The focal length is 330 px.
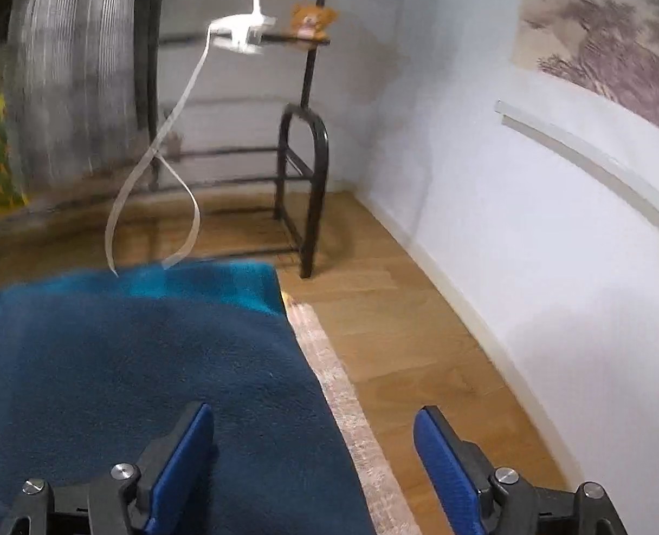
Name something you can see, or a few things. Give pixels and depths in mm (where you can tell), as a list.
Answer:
- dangling white cord (170, 123)
- small toy bear (312, 18)
- fleece garment (117, 373): 120 mm

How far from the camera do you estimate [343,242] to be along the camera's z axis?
1.061 m

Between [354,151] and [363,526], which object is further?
[354,151]

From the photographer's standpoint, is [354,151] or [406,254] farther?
[354,151]

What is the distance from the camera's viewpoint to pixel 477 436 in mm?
571

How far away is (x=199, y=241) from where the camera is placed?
933 millimetres

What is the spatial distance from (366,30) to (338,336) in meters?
1.118

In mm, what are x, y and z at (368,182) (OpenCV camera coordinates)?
(157, -343, 1316)

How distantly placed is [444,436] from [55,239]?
3.923 ft

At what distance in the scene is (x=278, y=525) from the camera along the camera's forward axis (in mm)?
90

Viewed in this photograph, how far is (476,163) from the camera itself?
78.5cm

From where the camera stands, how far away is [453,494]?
0.071m

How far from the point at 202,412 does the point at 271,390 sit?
0.045 meters

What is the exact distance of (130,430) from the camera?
4.02 inches

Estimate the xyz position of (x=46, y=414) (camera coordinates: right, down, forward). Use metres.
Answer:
(-0.119, 0.057, 0.092)

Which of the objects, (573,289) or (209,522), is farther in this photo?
(573,289)

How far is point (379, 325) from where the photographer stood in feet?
2.563

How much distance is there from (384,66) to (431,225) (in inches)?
26.48
